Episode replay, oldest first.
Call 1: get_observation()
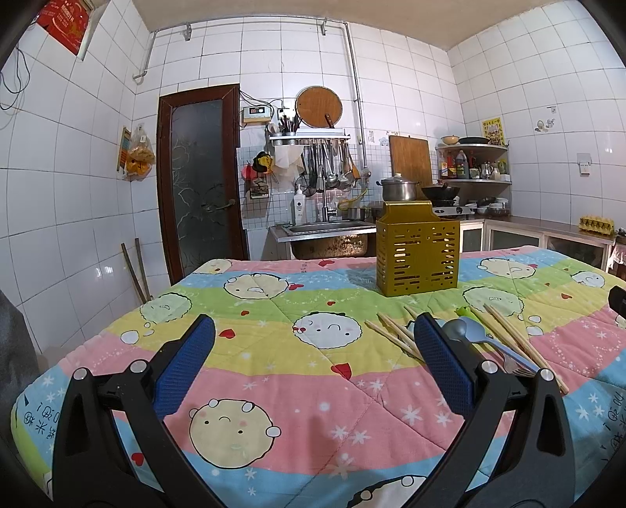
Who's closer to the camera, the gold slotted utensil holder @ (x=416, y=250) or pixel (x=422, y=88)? the gold slotted utensil holder @ (x=416, y=250)
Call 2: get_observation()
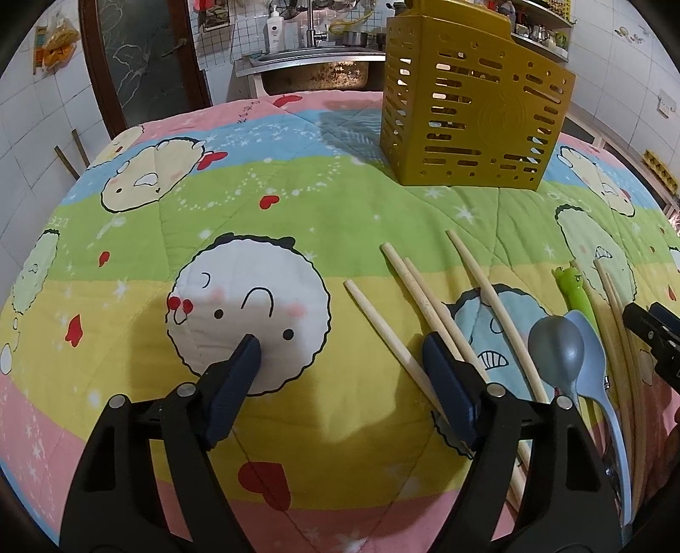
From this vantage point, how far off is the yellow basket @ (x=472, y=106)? 0.14 m
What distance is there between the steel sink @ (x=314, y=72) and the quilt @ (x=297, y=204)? 0.92 m
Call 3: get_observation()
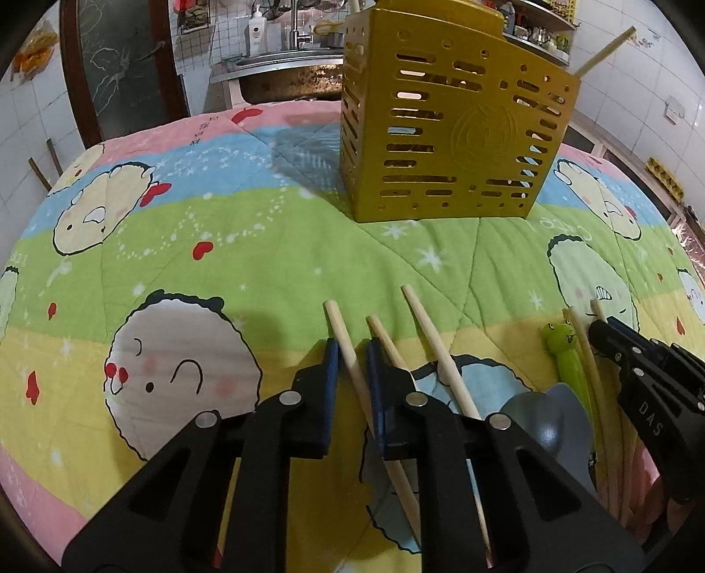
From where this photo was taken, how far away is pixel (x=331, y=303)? 0.13 m
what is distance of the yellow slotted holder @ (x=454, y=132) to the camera 0.13 m
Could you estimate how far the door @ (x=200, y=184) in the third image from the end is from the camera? 1.57 m
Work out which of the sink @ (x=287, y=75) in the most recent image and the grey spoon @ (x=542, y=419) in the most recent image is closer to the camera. the grey spoon
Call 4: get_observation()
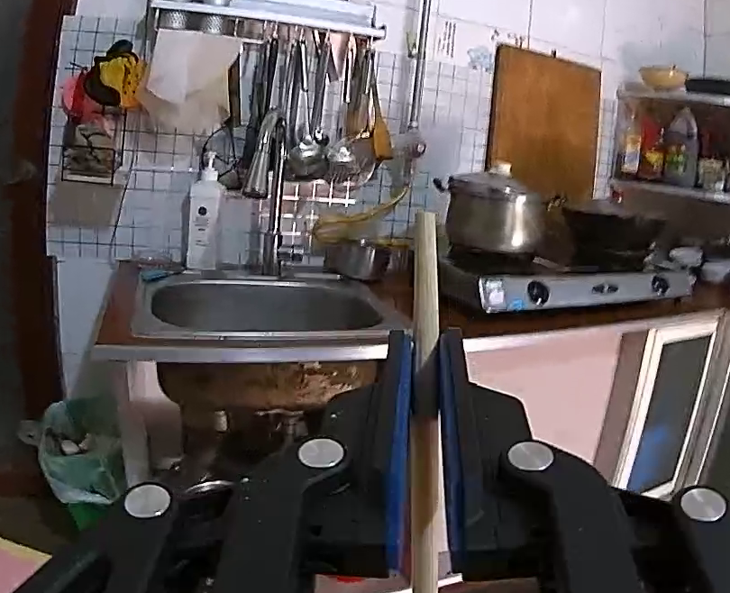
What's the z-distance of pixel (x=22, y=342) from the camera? 1.28 m
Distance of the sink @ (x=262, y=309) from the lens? 1.10 m
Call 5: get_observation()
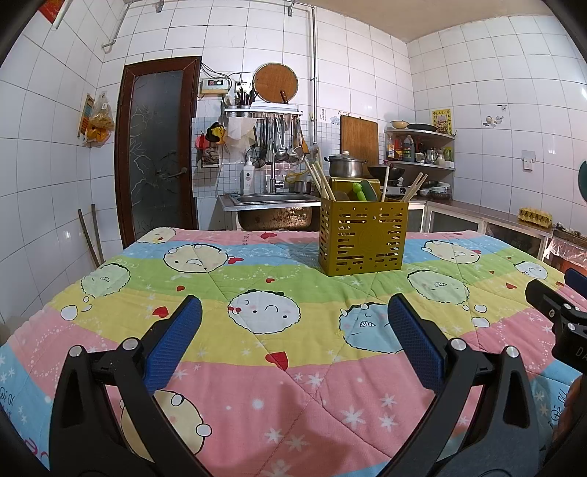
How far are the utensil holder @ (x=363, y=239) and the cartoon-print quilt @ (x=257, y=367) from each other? 0.27 m
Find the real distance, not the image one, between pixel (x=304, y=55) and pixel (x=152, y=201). 1.73 m
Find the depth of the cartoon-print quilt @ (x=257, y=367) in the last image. 0.19 m
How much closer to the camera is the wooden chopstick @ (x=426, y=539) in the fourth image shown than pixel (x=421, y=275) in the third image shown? 0.04 m
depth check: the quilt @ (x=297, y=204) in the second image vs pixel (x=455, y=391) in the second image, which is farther the quilt @ (x=297, y=204) in the second image
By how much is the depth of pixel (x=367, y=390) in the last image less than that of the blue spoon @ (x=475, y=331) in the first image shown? 0.08 m
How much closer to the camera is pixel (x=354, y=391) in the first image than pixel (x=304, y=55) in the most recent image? 1.31 m
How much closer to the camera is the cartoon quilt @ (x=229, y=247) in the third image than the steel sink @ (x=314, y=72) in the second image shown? 0.62 m
